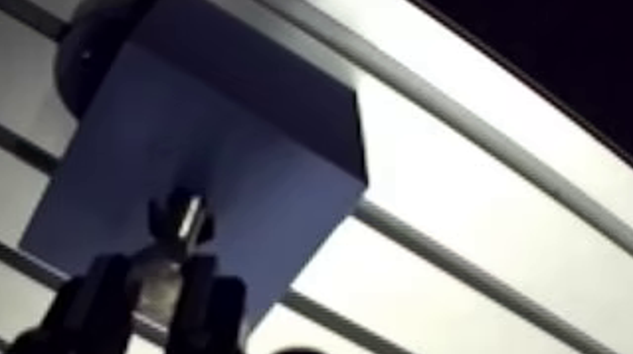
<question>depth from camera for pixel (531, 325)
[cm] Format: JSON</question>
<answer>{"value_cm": 31.1}</answer>
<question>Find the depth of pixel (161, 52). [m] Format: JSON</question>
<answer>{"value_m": 0.191}</answer>
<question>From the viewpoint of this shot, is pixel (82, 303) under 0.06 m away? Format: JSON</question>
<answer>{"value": false}</answer>
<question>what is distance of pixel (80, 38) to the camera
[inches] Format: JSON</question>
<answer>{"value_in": 9.6}</answer>
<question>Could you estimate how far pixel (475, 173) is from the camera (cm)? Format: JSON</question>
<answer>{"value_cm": 27.7}</answer>
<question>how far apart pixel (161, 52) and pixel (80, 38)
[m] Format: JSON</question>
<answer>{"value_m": 0.068}</answer>
